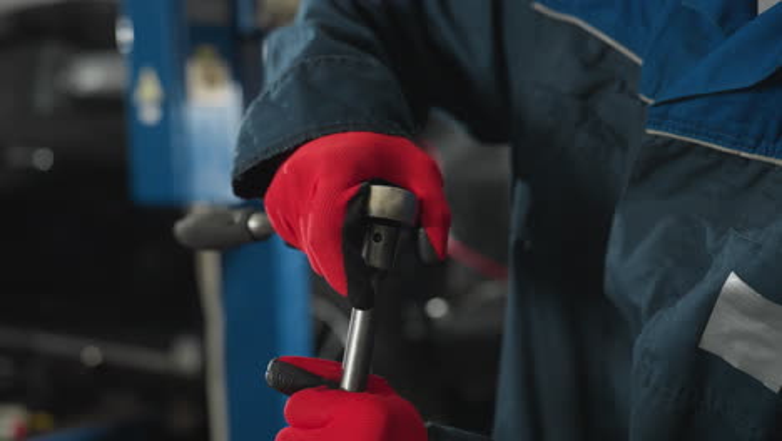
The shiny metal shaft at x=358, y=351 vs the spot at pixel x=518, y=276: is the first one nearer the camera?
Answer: Yes
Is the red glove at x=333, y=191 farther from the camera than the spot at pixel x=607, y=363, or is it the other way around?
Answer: The spot at pixel x=607, y=363
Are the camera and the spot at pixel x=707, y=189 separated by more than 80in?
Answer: No
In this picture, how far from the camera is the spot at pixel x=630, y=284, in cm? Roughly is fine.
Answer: 85cm
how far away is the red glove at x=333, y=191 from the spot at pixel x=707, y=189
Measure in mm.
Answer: 266mm
